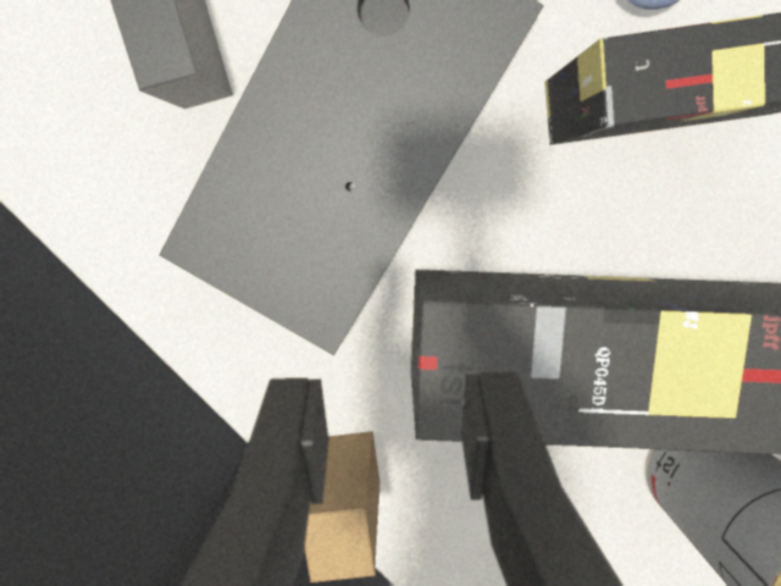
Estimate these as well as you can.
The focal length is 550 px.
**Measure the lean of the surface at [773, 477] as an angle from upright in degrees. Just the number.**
0

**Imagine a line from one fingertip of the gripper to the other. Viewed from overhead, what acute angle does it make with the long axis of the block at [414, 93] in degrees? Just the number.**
58

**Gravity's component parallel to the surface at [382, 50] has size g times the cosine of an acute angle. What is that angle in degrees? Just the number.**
90

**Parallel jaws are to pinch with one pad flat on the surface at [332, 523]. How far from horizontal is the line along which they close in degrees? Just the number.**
90

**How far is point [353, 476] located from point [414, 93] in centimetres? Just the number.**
20

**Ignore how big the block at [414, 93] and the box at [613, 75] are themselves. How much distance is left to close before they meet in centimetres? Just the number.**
2

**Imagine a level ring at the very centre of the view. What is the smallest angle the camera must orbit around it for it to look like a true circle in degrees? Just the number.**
10

